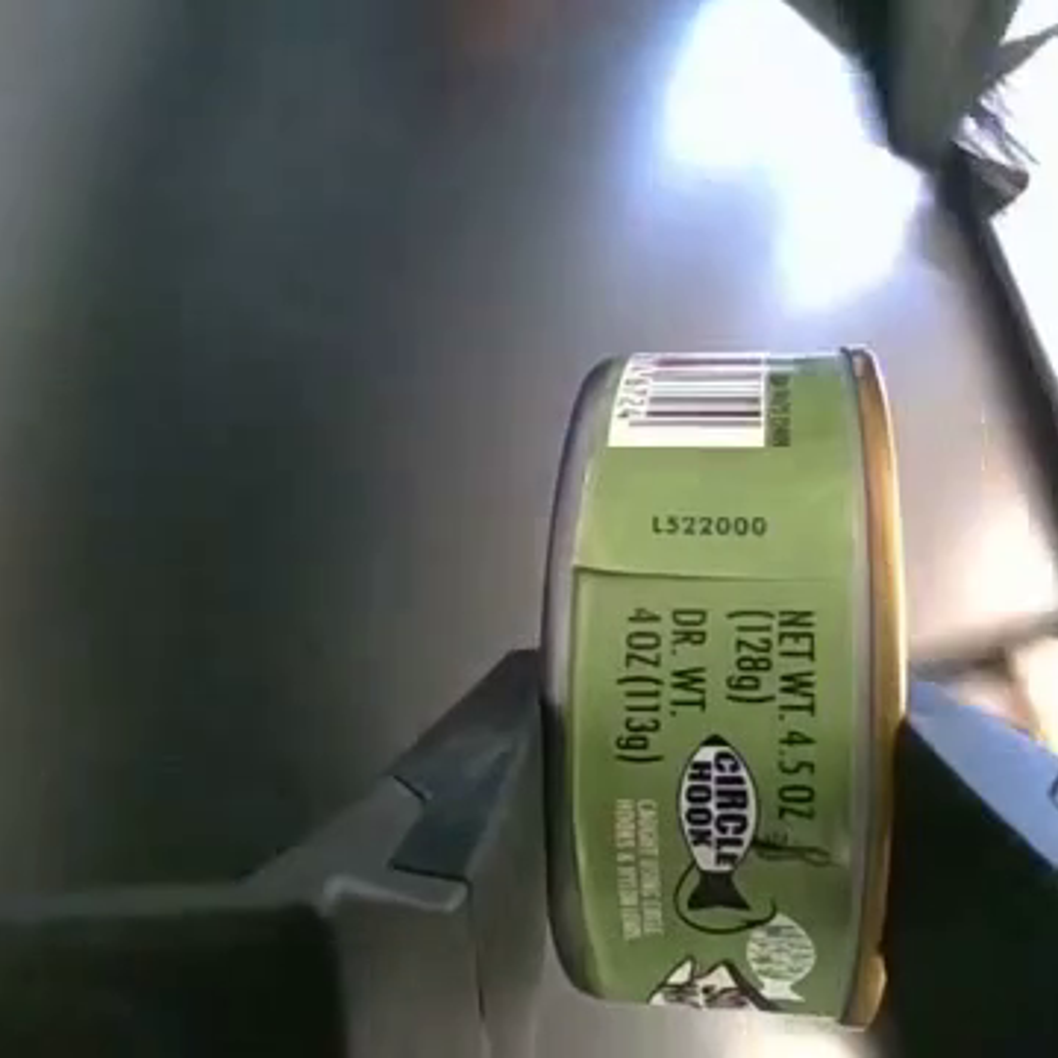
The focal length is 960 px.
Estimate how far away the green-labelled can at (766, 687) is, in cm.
8.7
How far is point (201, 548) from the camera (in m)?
0.174
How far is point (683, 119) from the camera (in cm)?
38.7
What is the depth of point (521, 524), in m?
0.229
